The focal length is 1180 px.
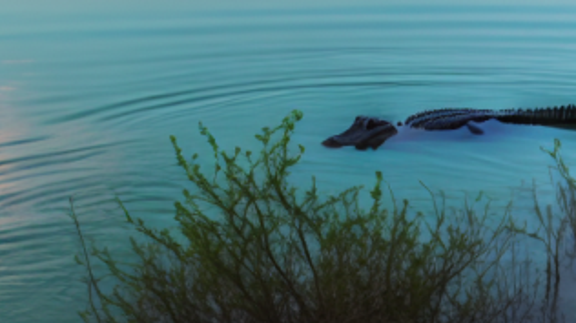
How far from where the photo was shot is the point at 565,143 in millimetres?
10283

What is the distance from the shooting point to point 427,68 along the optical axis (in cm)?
1319

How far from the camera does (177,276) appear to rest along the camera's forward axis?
6.22m

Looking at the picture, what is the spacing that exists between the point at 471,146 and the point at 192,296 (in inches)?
177

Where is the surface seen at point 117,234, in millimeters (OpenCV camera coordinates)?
(-1210, 515, 8631)

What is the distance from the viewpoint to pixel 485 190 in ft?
30.6

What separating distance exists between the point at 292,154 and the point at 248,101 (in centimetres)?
168

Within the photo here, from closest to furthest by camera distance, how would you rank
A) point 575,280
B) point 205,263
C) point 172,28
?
point 205,263 < point 575,280 < point 172,28

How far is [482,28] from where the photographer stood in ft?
48.7

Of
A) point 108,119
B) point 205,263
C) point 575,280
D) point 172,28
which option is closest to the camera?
point 205,263

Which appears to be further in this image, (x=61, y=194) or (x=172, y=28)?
(x=172, y=28)

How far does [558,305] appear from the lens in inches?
279

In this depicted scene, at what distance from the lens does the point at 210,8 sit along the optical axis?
16.0 m

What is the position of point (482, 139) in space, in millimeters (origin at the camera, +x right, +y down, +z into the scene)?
(1720, -191, 10391)

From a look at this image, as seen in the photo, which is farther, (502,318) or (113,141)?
(113,141)

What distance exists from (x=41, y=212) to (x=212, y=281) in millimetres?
3374

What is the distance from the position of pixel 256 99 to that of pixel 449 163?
8.91 ft

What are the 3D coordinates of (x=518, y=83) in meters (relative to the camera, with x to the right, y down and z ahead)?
(2.49, -0.84, 12.62)

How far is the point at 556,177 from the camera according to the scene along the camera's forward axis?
961 cm

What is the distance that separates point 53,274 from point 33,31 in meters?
7.74

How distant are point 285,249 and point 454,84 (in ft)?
20.2

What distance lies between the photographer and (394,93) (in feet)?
40.4

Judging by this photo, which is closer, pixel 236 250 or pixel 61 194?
pixel 236 250
